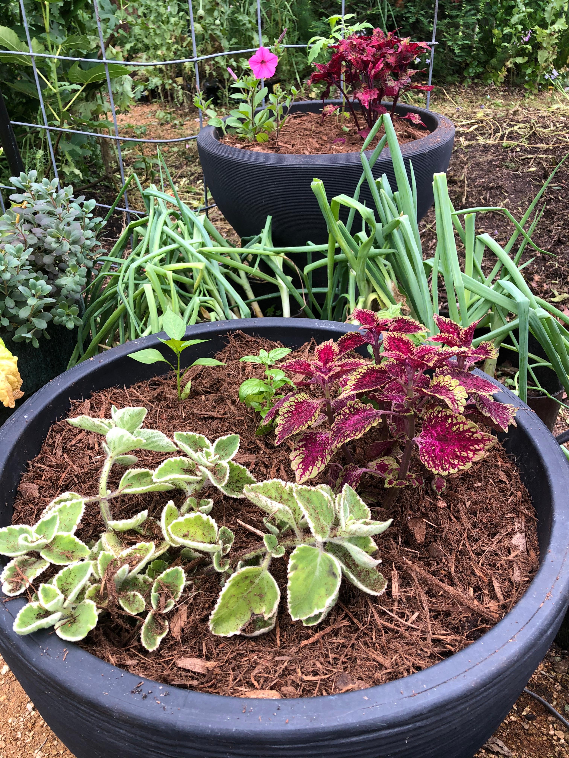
1. Could you figure out which of the coleus leaf near (450, 441) and the large black planter pot near (295, 175) is farther away?
The large black planter pot, by depth.
2. Find the distance between the spot at pixel (456, 595) and the camera. (Unit: millimeters)
About 923 mm from the camera.
3. Give me the range from the camera to the pepper seedling near (177, 348). (Unit: millimeters)
It's about 1179 mm away.
4. i need the depth for the pot rim near (341, 157)
(Unit: millimeters)
Somewhere near 1645 mm.
5. How far away does the spot at pixel (416, 565) sit from the point where this was shot? (Unit: millimeters)
957 mm or so.
